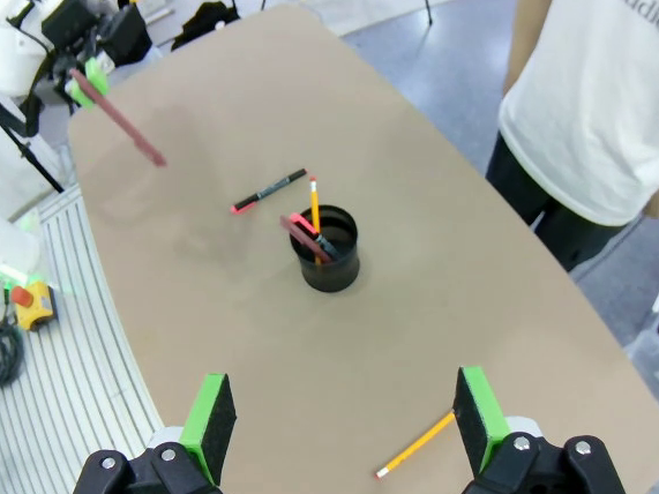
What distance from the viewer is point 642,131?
18.58 inches

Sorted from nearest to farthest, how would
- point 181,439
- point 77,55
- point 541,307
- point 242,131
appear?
point 181,439 < point 77,55 < point 541,307 < point 242,131

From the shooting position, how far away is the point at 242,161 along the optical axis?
27.16 inches

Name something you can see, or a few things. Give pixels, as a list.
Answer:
- reddish pen (119, 118)

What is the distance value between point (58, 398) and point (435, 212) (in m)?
0.778

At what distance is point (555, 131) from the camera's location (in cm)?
61.0

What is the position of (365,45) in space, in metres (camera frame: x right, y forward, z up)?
(0.200, 2.211, 1.155)

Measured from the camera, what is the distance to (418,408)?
0.498 m

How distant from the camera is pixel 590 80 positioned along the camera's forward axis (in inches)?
19.44

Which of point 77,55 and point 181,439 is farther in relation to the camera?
point 77,55

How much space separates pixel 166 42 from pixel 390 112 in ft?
6.748

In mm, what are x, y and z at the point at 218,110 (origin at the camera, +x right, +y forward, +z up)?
(-210, 751, 260)

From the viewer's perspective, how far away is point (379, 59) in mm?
2147

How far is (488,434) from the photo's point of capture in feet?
0.307

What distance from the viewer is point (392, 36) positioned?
223.1 cm

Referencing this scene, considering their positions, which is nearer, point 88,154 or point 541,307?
point 541,307

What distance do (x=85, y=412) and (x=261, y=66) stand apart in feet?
2.496

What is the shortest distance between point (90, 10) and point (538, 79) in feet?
2.101
